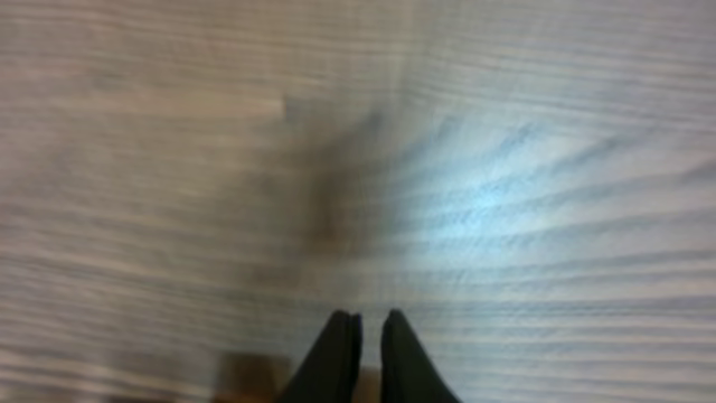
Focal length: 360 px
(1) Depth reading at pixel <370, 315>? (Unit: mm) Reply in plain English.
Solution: Somewhere near 150 mm.
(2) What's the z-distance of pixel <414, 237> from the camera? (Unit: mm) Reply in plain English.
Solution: Approximately 150 mm.
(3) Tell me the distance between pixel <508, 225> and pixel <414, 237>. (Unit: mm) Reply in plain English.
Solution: Roughly 38 mm.
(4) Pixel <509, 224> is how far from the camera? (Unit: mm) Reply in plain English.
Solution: About 147 mm.
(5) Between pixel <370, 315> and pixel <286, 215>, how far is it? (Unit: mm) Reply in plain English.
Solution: 54 mm or so.
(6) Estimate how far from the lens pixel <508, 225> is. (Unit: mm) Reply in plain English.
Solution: Looks like 147 mm.
